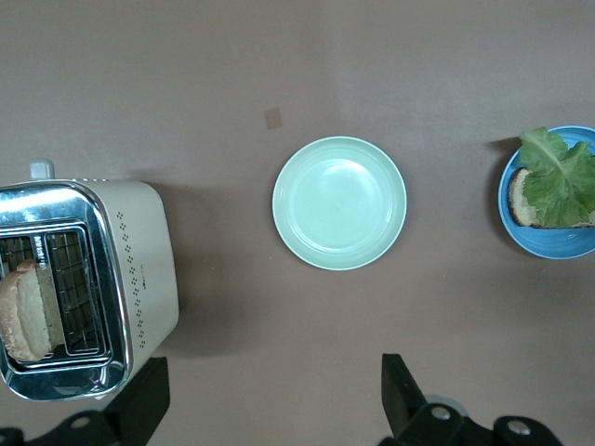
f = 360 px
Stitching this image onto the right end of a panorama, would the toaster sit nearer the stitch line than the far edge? Yes
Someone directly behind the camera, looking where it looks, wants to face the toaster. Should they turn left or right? Left
